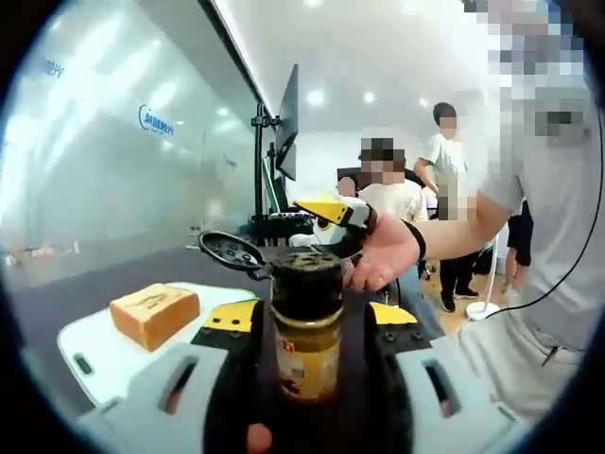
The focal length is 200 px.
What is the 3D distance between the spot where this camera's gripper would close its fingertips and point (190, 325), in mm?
171

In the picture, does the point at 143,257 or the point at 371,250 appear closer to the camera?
the point at 371,250

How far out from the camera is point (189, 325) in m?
0.185

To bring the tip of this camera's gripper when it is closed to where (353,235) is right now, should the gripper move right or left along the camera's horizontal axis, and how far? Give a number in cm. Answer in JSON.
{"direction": "right", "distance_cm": 6.0}

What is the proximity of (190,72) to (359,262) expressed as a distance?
3.910 feet

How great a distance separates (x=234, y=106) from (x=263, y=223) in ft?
3.556

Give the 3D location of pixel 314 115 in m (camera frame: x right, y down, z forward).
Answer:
(0.085, -1.496, 2.597)

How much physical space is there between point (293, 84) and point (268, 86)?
1518 millimetres

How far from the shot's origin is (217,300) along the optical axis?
10.58 inches

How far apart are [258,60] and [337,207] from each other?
2000 mm

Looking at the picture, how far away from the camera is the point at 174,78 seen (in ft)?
1.987

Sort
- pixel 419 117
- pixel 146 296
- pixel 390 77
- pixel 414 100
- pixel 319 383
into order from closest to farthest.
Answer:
pixel 319 383 < pixel 146 296 < pixel 390 77 < pixel 414 100 < pixel 419 117

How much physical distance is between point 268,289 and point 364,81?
2.359 metres

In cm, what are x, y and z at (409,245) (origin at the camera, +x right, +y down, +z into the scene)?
(14.7, 3.7, 26.3)

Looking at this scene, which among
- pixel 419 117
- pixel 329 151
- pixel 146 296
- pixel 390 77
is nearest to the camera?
pixel 146 296

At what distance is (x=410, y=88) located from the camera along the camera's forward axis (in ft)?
5.807

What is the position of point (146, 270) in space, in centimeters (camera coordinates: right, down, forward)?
(-44.2, 13.7, 40.2)

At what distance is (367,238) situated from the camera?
264 millimetres

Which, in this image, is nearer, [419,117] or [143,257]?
[143,257]

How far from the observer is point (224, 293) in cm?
29.8

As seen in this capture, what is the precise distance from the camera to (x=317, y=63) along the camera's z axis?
5.102ft

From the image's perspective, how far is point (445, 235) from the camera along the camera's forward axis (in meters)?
0.277

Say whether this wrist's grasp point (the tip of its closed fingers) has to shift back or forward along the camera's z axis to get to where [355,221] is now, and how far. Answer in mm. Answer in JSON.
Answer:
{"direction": "forward", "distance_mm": 108}

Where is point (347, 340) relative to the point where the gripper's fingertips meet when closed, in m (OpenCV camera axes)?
(0.042, 0.070, 0.048)

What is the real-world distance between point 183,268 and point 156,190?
0.428 m

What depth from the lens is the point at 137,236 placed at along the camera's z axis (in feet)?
1.740

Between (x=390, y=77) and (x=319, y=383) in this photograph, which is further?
(x=390, y=77)
